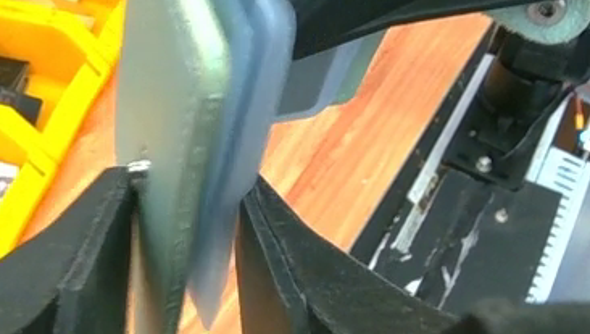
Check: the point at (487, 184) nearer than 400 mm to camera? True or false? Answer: False.
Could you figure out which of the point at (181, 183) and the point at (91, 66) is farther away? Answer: point at (91, 66)
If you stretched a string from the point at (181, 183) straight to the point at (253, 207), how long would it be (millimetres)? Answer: 15
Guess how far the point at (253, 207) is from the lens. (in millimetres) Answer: 118
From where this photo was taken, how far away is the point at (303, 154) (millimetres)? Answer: 651
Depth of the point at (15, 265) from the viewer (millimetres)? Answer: 88
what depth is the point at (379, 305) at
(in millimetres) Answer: 82
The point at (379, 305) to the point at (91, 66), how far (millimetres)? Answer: 593
